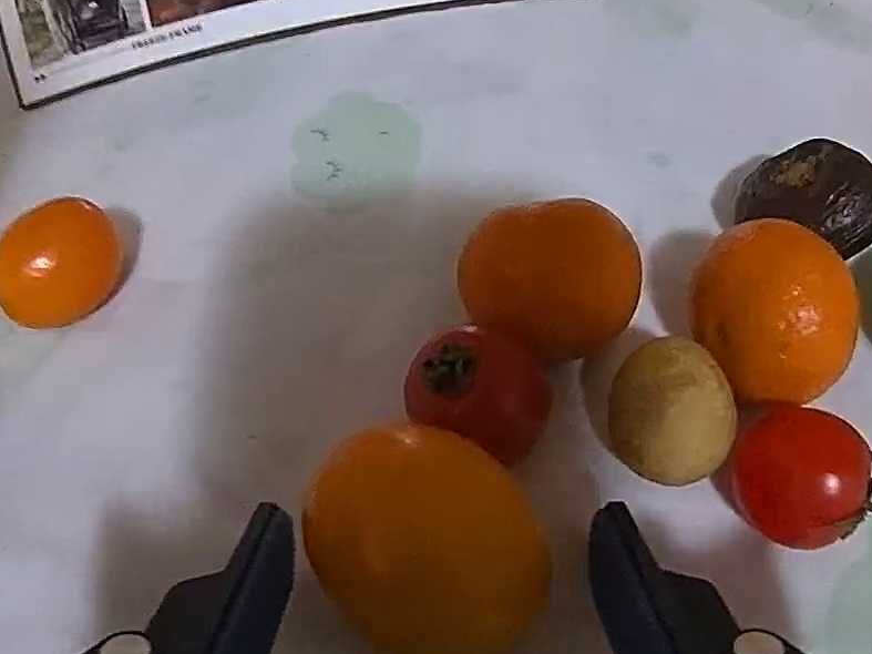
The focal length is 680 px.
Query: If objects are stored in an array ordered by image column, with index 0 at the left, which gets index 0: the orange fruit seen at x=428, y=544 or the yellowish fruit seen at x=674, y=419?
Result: the orange fruit
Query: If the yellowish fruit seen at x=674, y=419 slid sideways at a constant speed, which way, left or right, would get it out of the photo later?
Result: left
